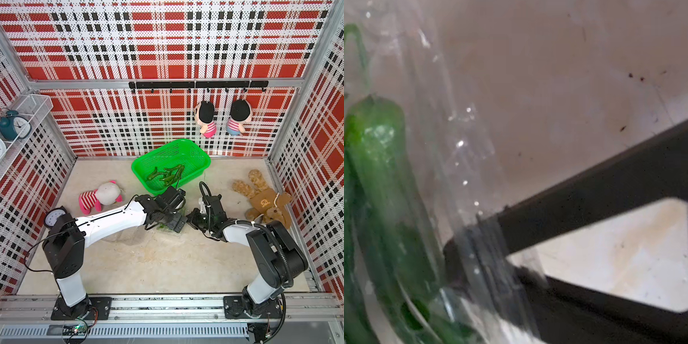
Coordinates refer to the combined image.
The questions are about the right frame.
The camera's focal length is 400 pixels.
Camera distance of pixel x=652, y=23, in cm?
22.2 cm
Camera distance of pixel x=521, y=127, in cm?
19.8 cm
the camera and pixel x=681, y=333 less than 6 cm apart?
No
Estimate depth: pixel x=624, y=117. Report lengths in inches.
8.4 in
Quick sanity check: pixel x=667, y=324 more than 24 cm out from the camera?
No
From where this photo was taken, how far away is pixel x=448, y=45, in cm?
19.1 cm
